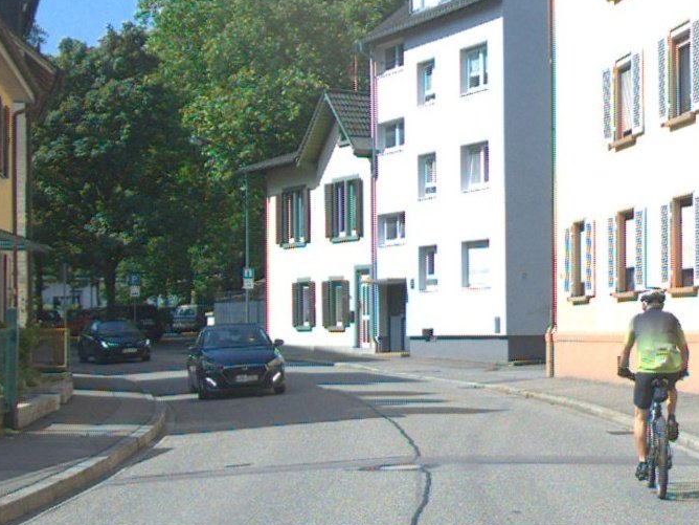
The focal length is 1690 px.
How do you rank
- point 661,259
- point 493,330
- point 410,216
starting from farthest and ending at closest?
point 410,216 > point 493,330 > point 661,259

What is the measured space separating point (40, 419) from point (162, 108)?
54.0m

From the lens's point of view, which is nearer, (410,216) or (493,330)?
(493,330)

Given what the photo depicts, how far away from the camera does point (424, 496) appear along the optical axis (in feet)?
48.1

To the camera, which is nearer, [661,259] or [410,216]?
[661,259]

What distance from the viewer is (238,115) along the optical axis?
74.2 metres

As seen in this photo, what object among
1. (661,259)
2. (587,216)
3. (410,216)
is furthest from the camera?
(410,216)

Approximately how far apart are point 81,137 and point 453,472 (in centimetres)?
6439

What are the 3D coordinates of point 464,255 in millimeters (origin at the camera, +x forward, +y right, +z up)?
(51815, 3502, 207)

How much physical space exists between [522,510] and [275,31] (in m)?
67.9

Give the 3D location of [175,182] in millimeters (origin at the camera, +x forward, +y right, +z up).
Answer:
(79107, -7786, 3447)

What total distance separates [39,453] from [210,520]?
7.06 meters

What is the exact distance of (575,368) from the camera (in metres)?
36.3

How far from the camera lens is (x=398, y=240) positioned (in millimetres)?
56498

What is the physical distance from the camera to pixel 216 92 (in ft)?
258

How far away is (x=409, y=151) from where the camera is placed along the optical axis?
5510 centimetres

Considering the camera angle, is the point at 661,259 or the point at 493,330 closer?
the point at 661,259

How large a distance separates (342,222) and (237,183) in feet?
50.4

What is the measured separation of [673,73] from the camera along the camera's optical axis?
97.8 feet

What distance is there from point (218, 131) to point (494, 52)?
27.9 m

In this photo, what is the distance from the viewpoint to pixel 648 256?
31325 millimetres

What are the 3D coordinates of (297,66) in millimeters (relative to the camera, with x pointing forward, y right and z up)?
(73340, -2141, 7940)

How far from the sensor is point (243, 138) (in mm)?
75467
